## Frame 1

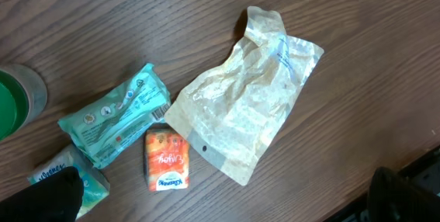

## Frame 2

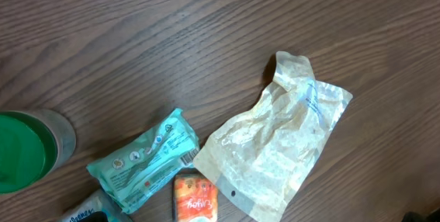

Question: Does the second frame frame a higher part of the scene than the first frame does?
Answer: yes

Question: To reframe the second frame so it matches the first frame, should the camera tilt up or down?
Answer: down

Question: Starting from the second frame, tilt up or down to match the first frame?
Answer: down

